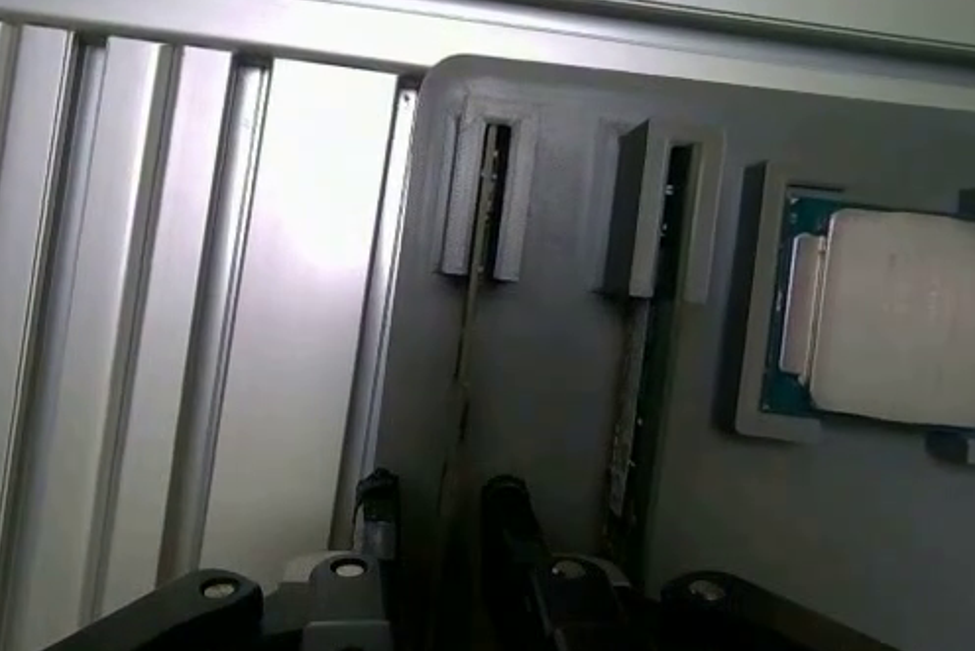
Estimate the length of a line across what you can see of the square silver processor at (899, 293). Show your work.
Actual span ≈ 4.2 cm
Edge pixels: (887, 419), (907, 213)
Span in the image = √((907 − 887)² + (419 − 213)²) = 207 px
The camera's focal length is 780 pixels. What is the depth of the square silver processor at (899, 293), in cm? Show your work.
Distance = focal length × actual span ÷ span in the image = 780 × 4.2 ÷ 207 = 15.8 cm
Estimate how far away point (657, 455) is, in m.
0.158
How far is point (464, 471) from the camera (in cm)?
17.2
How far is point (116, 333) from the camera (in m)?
0.181
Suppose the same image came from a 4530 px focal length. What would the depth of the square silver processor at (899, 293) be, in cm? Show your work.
Distance = focal length × actual span ÷ span in the image = 4530 × 4.2 ÷ 207 = 91.9 cm
